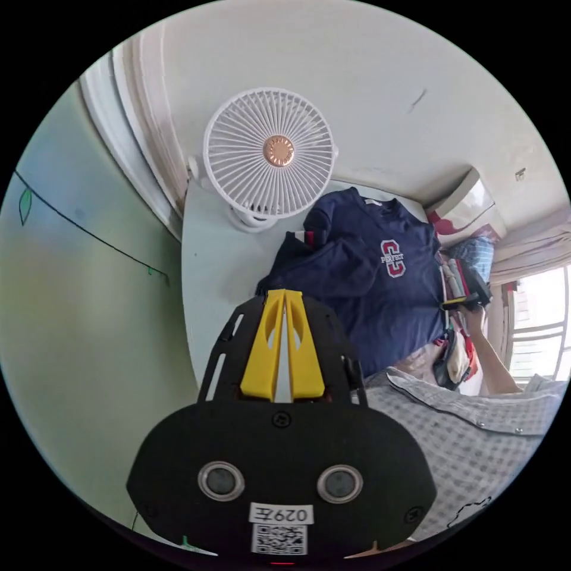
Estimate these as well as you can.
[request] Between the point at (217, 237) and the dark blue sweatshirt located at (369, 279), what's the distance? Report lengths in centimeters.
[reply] around 42.7 centimeters
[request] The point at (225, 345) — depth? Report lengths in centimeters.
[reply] around 7.7 centimeters
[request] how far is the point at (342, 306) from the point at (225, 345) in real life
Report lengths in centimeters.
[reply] around 39.5 centimeters
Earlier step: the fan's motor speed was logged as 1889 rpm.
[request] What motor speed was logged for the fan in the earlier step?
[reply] 1889 rpm
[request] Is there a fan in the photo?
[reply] Yes, there is.
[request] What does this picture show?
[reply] A fisheye view of a black gripper with yellow fingers in front of a pale table that holds a white fan and a navy blue top, with a person in checked clothing at the right.
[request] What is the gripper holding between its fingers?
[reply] The gripper doesn't appear to be holding anything.
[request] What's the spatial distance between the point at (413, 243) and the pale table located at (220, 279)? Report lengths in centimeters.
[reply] around 68.7 centimeters
